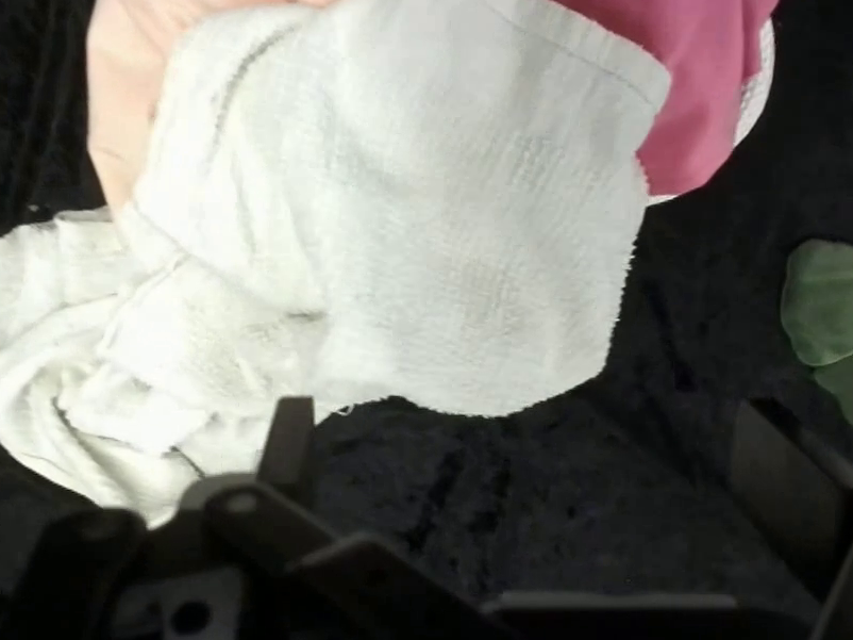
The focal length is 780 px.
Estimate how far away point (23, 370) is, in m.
0.415
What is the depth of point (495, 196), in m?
0.312
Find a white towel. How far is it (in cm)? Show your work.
Location: (378, 224)
Opposite edges: (240, 11), (379, 399)
Apparent span = √((379 − 240)² + (399 − 11)²) = 412 px
Real span ≈ 17.6 cm
Depth = focal length × real span / apparent span = 780 × 17.6 / 412 = 33.3 cm
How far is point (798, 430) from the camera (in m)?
0.140
